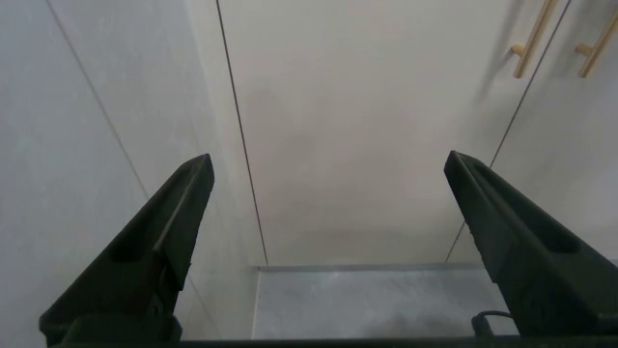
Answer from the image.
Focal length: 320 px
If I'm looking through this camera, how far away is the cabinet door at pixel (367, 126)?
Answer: Estimated at 46.5 cm.
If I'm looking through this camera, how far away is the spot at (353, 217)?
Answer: Estimated at 60.8 cm.
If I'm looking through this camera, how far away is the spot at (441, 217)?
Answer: Estimated at 61.7 cm.
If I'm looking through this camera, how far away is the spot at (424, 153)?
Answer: Estimated at 50.4 cm.
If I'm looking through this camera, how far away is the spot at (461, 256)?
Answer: Estimated at 72.0 cm.
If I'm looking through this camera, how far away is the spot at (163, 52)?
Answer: Estimated at 28.9 cm.
